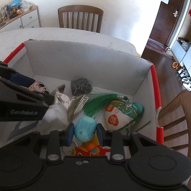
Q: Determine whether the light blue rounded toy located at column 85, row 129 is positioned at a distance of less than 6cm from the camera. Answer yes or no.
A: No.
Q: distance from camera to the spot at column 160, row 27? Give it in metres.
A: Close to 1.953m.
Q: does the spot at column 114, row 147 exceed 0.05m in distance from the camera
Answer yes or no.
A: Yes.
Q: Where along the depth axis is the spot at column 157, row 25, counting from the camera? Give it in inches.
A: Looks like 76.4in.
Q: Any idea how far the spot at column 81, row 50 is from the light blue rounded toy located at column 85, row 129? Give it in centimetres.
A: Close to 14.5cm.
